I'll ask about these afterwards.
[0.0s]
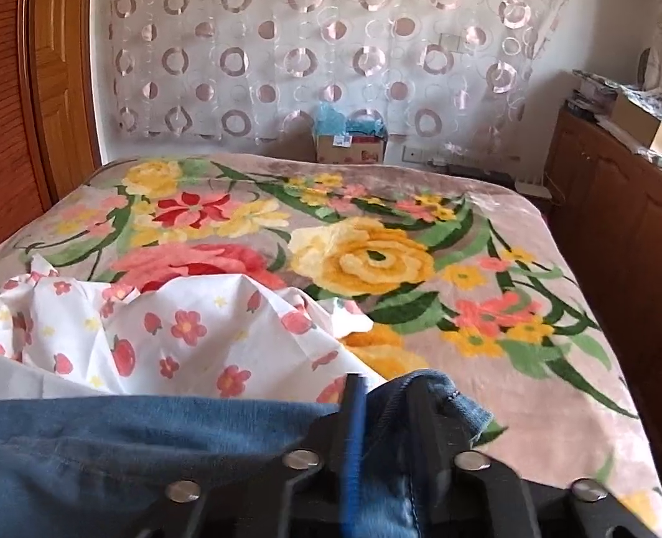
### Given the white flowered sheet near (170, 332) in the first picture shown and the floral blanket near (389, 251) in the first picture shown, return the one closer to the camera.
The white flowered sheet.

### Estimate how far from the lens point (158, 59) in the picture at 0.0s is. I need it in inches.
65.5 inches.

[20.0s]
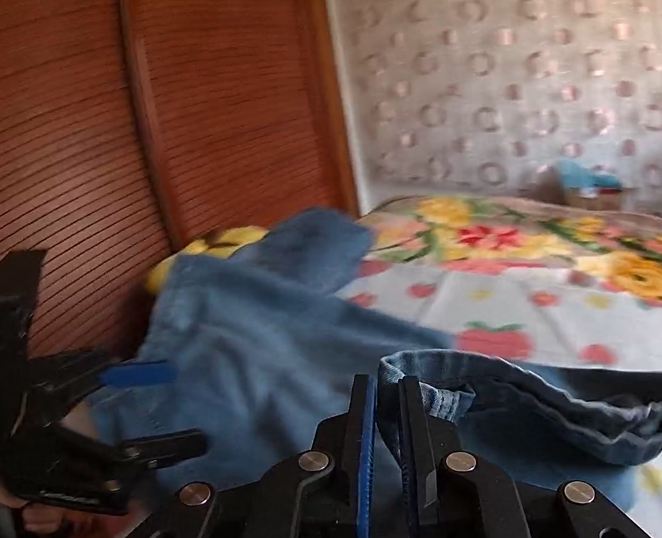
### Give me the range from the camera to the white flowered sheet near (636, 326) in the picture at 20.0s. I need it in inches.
12.9 inches.

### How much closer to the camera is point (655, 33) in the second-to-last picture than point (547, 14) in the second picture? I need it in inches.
17.3 inches.

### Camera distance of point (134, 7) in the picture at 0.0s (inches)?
59.0 inches.

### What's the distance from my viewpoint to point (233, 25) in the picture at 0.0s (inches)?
61.2 inches.

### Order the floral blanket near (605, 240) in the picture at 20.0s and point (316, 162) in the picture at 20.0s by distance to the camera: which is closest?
The floral blanket near (605, 240) in the picture at 20.0s.

